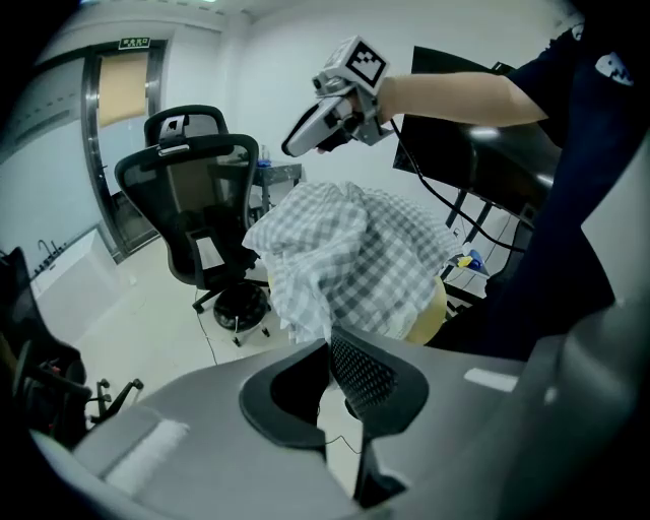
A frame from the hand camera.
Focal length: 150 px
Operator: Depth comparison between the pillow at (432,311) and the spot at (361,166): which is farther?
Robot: The spot at (361,166)
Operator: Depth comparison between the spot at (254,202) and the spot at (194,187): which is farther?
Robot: The spot at (254,202)
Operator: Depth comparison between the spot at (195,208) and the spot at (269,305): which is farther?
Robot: The spot at (269,305)
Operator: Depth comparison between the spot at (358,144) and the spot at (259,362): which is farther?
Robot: The spot at (358,144)
